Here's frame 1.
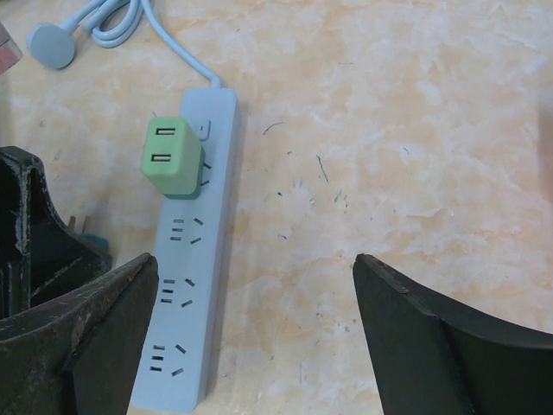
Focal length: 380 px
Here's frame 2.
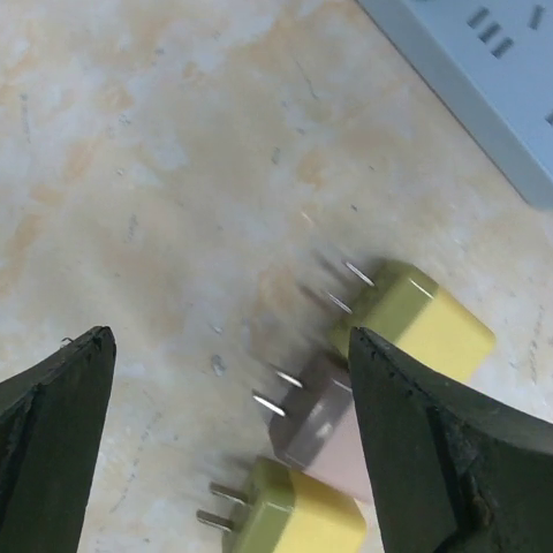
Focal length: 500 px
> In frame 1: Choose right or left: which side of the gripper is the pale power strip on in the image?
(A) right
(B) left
B
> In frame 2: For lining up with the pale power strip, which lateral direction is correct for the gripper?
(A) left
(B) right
B
